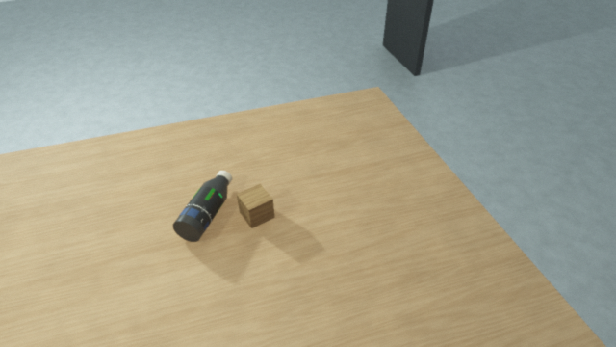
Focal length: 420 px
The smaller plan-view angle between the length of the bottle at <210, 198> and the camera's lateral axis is 72 degrees.
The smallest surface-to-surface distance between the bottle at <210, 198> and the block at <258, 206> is 3 centimetres.
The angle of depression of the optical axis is 42 degrees.
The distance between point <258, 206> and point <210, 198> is 9 centimetres.
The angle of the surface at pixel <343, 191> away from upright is 90 degrees.
